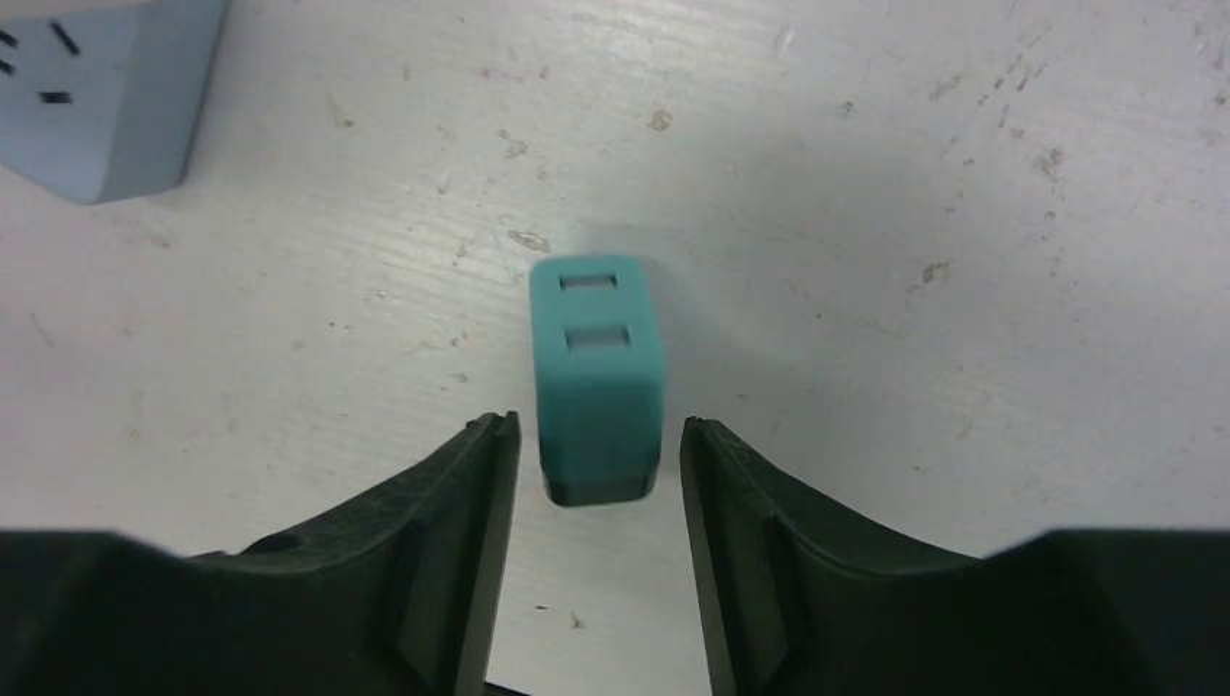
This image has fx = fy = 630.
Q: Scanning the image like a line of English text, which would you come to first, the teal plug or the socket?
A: the socket
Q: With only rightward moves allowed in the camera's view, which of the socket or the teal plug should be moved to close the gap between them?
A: the socket
